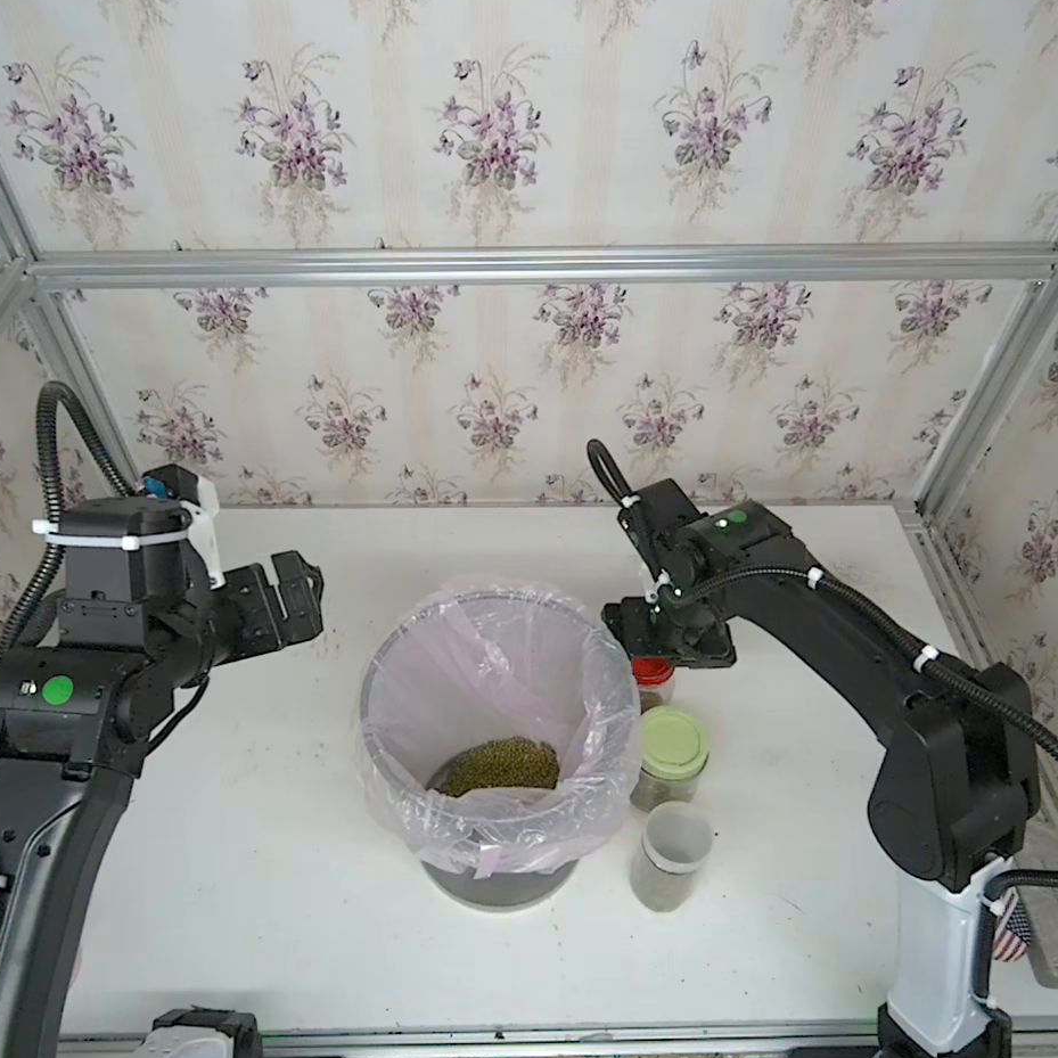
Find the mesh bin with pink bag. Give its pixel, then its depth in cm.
(498, 738), 95.2 cm
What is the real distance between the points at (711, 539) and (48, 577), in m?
0.458
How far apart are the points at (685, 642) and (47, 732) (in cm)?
54.0
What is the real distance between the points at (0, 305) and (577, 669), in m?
0.717
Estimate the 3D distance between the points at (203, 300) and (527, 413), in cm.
43.8
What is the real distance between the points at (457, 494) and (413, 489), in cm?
6.6
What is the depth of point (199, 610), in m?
0.556
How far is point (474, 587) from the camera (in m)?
0.780
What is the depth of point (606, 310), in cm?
105.2
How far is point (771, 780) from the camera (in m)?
0.958
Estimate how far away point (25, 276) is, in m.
0.941
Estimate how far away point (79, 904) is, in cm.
42.4
